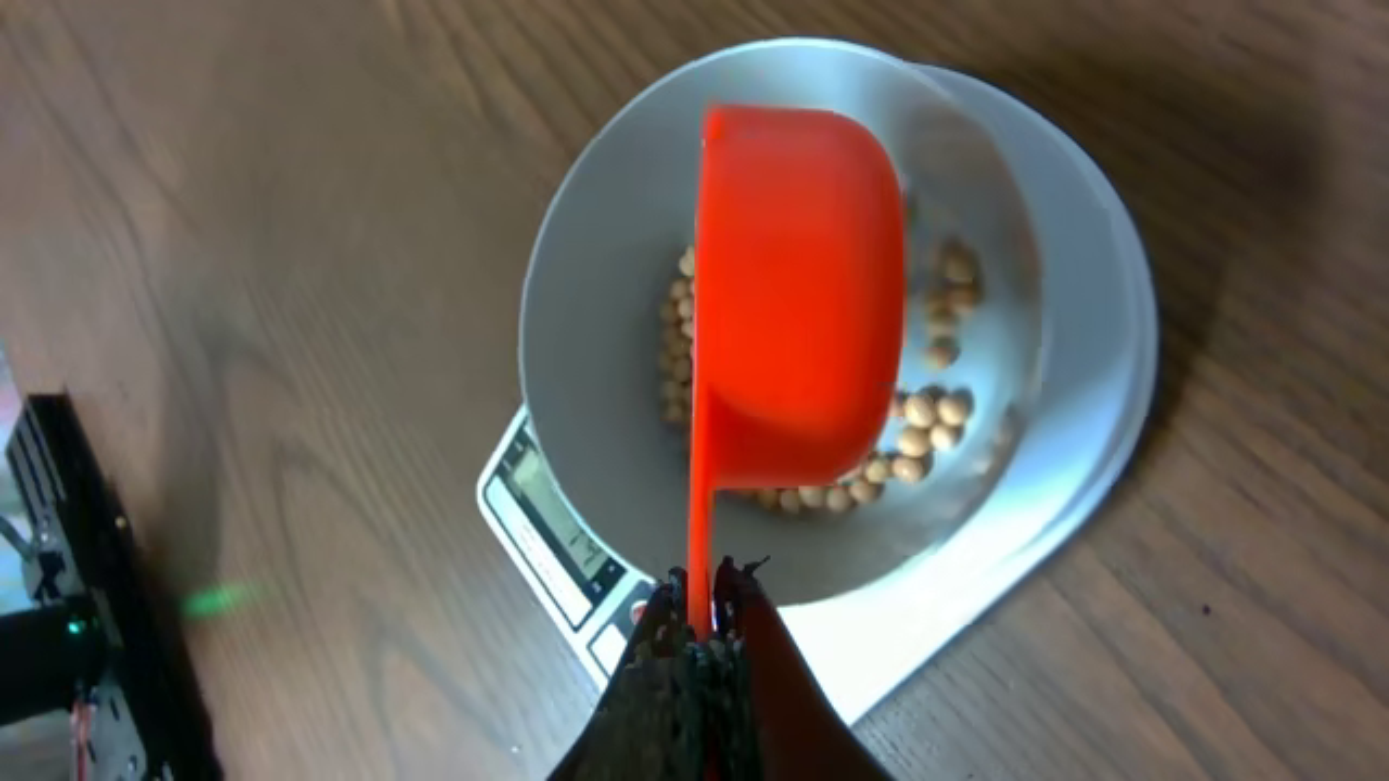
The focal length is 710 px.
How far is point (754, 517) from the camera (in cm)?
18.2
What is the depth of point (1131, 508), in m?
0.181
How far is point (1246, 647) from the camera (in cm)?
16.8
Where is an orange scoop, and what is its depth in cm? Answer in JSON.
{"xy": [797, 231], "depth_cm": 9.6}
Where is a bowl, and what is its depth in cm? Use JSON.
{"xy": [615, 237], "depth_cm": 18.5}
